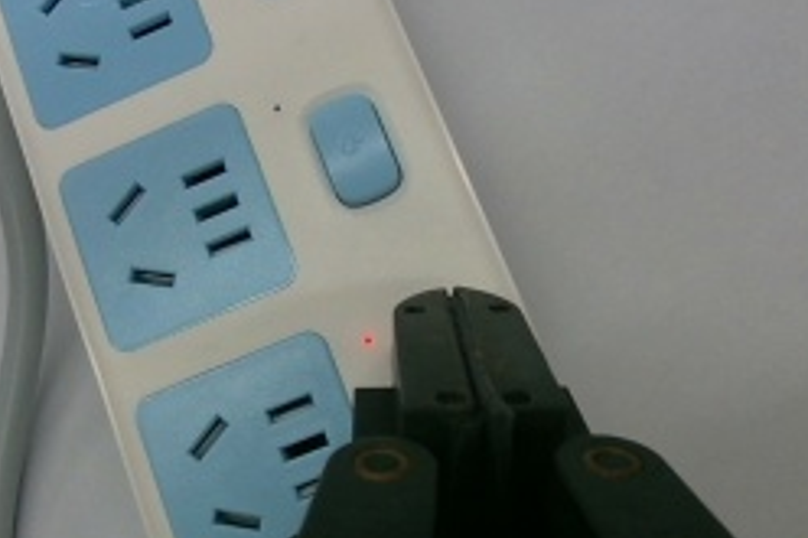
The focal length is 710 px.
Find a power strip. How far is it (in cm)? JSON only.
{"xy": [259, 200], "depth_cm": 11.9}
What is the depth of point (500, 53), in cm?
15.1
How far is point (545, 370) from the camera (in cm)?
8.2
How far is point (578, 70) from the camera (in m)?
0.149
